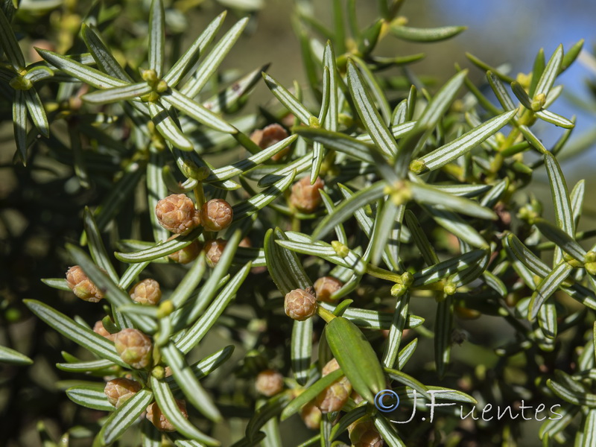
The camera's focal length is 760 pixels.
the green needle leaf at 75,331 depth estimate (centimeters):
9
